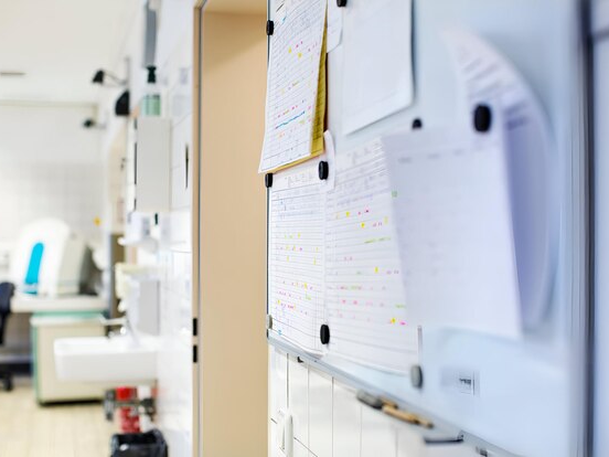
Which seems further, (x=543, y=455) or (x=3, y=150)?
(x=3, y=150)

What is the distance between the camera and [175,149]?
3327 millimetres

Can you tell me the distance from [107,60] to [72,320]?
209cm

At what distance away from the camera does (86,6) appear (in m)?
4.62

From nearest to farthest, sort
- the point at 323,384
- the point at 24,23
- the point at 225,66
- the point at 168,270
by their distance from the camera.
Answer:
the point at 323,384 → the point at 225,66 → the point at 168,270 → the point at 24,23

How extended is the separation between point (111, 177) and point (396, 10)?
20.6 feet

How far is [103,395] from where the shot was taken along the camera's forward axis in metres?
6.14

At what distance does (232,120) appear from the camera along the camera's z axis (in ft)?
9.08

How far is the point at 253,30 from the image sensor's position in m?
2.77

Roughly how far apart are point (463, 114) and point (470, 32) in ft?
0.30

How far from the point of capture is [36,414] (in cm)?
577

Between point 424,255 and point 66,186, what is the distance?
7.34 metres

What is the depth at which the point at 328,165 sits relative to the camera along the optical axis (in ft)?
4.64

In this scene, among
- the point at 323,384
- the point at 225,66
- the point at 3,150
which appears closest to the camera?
the point at 323,384

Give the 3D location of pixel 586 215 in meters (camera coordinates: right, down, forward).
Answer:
(0.27, -0.01, 0.73)

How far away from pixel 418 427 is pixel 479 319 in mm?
187

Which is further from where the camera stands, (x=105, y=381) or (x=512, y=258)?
(x=105, y=381)

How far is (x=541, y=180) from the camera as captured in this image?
78cm

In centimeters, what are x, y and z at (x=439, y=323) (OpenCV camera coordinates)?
(16, 11, 92)

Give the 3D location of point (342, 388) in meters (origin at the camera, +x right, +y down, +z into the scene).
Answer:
(0.07, 0.29, 1.39)

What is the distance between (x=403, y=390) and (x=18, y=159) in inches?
286

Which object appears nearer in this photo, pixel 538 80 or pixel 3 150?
pixel 538 80

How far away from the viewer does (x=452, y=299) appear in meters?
0.89
